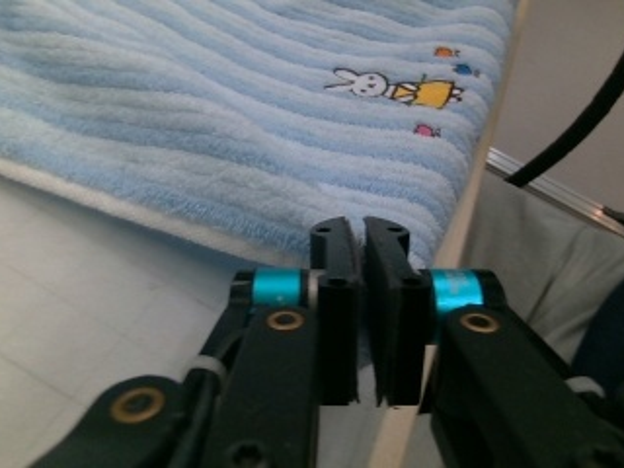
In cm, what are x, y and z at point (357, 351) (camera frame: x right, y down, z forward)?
(0.9, 2.4, 8.5)

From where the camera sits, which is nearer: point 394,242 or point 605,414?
point 605,414

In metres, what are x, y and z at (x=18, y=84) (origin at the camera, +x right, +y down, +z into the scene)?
(-0.111, -0.056, 0.159)

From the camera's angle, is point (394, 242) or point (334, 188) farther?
point (334, 188)

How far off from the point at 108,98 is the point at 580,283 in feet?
1.009

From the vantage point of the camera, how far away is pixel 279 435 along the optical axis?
0.048m

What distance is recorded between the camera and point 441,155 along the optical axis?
14.6cm

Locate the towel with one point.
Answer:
[195,117]

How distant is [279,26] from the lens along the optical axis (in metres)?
0.203

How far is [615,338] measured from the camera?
0.801 feet

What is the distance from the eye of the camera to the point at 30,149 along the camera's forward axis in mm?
143

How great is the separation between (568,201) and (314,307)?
3.604ft

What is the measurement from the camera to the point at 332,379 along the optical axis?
7.9 centimetres

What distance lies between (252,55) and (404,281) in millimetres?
149

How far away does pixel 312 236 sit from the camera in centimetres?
9.6

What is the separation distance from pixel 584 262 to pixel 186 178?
0.957 ft

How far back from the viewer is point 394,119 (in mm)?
164
